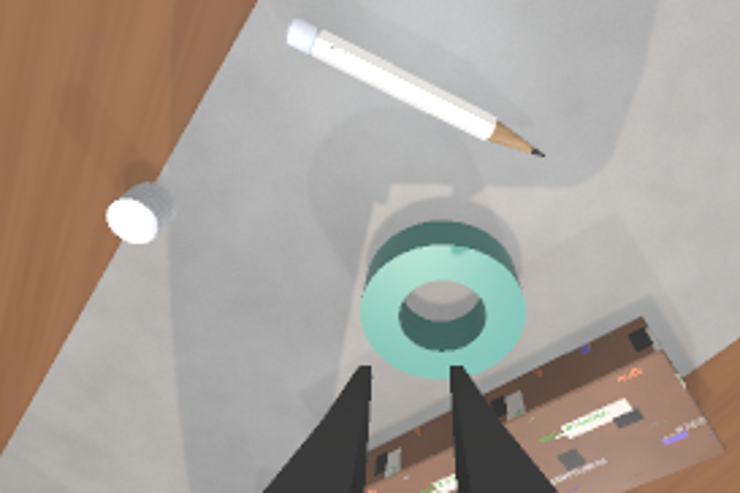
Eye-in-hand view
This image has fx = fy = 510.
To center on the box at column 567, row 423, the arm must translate right.
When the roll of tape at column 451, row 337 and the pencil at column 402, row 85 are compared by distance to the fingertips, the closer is the roll of tape.
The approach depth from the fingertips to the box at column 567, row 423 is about four centimetres.
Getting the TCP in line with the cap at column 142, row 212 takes nine centimetres to the left and three centimetres up.
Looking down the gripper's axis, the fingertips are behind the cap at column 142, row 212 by five centimetres.
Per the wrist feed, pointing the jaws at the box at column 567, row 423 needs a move down.
